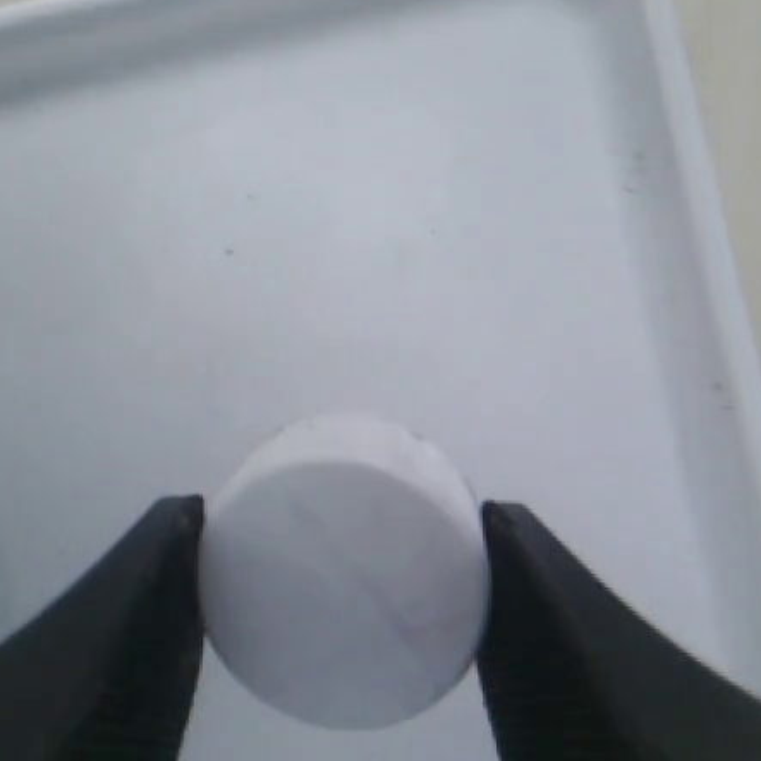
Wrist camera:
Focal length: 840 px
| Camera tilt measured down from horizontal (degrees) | 89 |
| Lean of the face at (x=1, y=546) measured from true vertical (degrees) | 86 |
